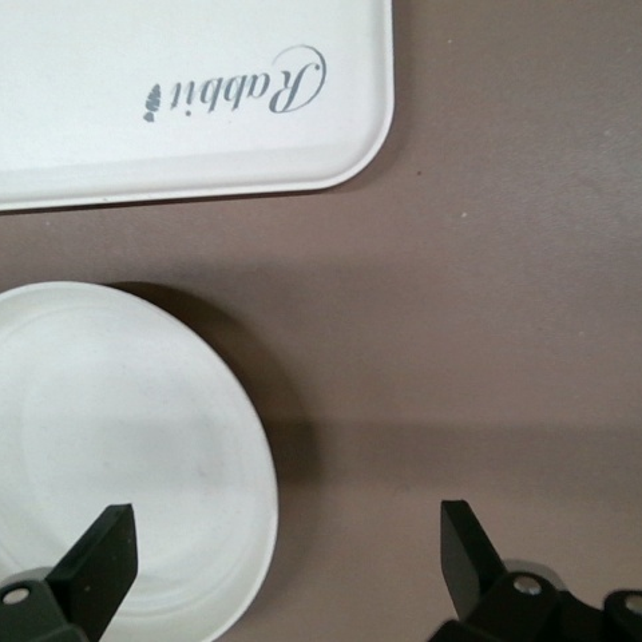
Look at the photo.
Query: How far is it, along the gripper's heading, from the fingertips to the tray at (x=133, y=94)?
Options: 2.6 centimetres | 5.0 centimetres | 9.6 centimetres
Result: 9.6 centimetres
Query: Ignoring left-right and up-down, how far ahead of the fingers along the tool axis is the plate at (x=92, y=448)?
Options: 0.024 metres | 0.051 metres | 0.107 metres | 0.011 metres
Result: 0.107 metres
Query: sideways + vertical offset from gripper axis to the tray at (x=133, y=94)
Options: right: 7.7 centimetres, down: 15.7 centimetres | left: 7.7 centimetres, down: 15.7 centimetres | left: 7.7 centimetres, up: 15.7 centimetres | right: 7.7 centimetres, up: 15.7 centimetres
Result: left: 7.7 centimetres, up: 15.7 centimetres
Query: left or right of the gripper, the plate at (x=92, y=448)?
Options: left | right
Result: left
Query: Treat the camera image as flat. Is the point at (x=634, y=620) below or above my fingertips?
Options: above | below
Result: below
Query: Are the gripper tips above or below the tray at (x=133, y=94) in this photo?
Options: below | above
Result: below
